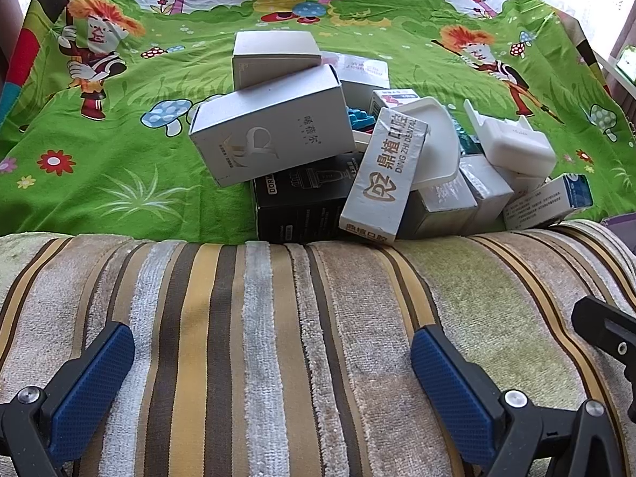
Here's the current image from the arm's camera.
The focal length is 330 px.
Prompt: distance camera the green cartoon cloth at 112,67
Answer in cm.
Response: It's 36.1 cm away.

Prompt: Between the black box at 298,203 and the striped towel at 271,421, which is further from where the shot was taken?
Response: I'd go with the black box.

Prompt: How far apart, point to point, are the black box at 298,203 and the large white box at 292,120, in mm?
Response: Estimated: 46 mm.

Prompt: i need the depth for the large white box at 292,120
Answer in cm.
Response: About 16.3 cm from the camera.

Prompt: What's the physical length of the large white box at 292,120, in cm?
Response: It measures roughly 8.1 cm.

